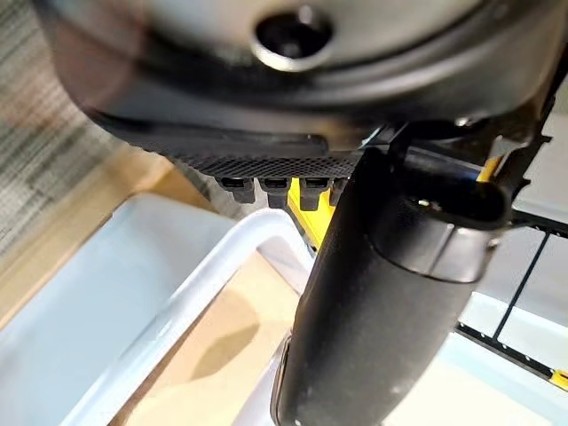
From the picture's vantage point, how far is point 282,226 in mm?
325

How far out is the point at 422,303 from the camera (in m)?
0.064

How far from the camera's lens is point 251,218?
0.961ft

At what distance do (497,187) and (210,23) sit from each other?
68 mm

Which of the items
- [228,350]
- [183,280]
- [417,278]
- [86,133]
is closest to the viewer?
[417,278]

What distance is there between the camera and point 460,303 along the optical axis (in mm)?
65

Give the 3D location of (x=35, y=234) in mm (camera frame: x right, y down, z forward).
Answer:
(-466, 18, 474)

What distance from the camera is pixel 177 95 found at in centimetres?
5.2

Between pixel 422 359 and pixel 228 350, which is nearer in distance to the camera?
pixel 422 359

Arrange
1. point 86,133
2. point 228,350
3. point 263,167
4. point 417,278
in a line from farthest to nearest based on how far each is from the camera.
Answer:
point 86,133 > point 228,350 > point 263,167 > point 417,278

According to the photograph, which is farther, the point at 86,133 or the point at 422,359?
the point at 86,133

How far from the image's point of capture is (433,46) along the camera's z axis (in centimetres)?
4.2

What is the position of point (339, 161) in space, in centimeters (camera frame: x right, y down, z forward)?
(1.4, -2.1, 8.9)

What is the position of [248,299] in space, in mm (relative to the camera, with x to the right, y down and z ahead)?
(-79, 121, 431)

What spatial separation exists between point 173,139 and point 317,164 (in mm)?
46

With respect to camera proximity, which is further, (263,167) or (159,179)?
(159,179)

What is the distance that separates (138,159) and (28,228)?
0.779 ft

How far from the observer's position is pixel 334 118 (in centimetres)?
5.5

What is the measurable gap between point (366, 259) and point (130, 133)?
6.2 cm

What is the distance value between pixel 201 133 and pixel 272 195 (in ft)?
0.362

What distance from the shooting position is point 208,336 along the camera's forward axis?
39.2 centimetres

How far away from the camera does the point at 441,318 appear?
66mm
